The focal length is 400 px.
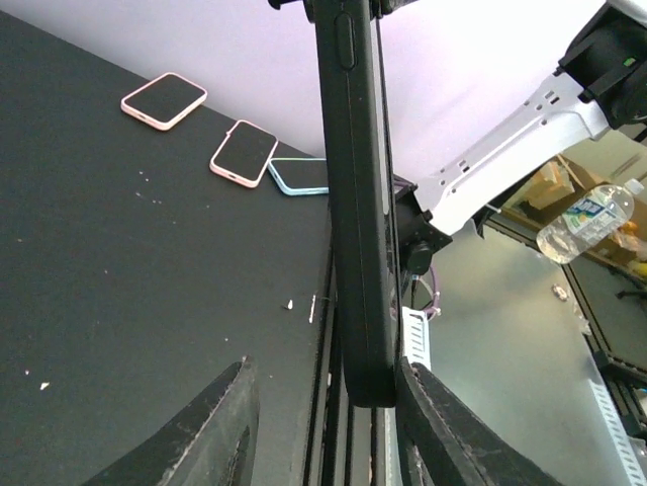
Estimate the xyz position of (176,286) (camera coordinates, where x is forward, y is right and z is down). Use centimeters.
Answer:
(43.5, -16.3, 4.4)

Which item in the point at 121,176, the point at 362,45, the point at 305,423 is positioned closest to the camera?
the point at 362,45

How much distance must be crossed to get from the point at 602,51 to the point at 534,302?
1.657 feet

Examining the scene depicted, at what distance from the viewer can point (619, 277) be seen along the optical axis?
10.186 ft

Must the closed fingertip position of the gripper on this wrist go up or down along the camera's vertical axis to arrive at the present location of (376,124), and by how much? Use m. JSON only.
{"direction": "up", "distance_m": 0.062}

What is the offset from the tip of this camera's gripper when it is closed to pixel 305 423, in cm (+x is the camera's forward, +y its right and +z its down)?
(30.6, -2.0, 14.6)

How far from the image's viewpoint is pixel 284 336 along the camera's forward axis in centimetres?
45.7

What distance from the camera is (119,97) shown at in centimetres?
59.3

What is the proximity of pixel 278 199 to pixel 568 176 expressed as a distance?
2.927 m

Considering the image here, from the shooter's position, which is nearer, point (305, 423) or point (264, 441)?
point (264, 441)

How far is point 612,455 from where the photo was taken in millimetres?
575

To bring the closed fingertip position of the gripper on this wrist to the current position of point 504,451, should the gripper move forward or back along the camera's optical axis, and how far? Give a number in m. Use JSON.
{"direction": "back", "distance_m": 0.040}

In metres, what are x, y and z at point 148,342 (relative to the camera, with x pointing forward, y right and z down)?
(0.382, -0.171, 0.093)

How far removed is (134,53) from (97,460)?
65.4cm

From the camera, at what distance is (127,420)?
33.3cm

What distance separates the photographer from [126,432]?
32.7cm

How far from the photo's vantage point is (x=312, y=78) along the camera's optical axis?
2.285 feet

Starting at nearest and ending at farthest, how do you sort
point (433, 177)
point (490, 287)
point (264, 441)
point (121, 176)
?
point (264, 441) → point (433, 177) → point (121, 176) → point (490, 287)

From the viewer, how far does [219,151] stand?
601 millimetres

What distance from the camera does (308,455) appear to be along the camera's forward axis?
0.383 m

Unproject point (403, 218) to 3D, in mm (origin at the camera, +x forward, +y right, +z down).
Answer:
(478, 94, -34)

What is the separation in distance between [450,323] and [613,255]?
133.30 inches

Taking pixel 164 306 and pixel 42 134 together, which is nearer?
pixel 164 306

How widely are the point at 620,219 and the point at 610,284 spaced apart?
2658 mm

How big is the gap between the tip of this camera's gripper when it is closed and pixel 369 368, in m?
0.011

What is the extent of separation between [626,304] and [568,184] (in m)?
0.979

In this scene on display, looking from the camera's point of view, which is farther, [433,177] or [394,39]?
[394,39]
